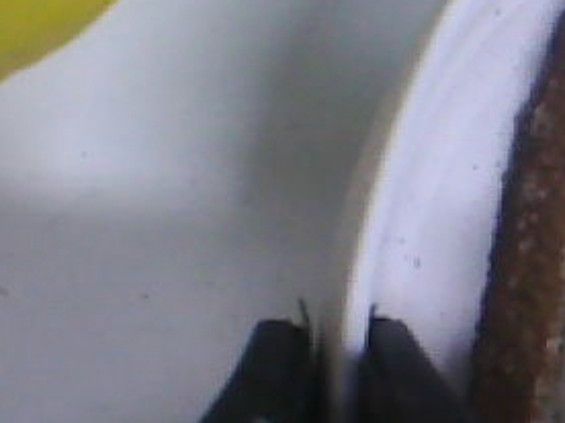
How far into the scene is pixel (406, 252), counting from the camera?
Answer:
It's 14.9 centimetres away.
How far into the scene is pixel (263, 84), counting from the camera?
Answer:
It's 18.1 centimetres away.
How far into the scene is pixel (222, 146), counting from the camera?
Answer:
It's 17.4 centimetres away.
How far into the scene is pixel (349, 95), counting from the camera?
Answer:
It's 19.5 centimetres away.
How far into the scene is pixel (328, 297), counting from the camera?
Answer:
It's 12.0 centimetres away.
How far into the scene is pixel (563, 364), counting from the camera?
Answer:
It's 15.3 centimetres away.
